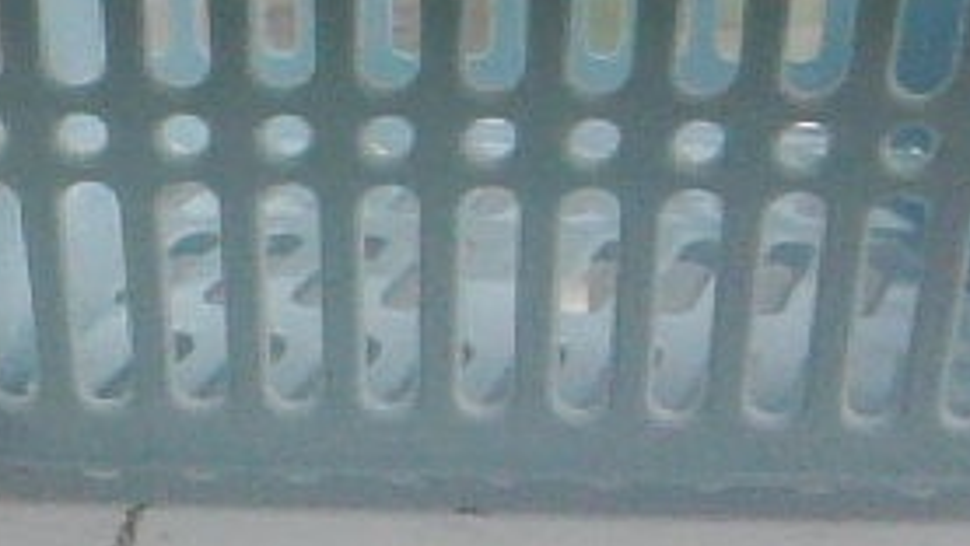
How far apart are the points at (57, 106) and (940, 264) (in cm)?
16.8
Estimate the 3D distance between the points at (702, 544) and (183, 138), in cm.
13.6
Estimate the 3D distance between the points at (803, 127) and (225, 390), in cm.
12.6
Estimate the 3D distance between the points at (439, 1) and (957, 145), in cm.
9.9
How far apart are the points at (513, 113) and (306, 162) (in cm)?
4.0
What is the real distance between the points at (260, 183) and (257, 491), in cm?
8.1
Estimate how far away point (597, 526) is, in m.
0.36
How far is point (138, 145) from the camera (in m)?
0.32
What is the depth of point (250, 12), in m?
0.31
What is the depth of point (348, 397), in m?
0.35
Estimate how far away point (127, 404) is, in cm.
34.9
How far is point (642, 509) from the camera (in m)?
0.36
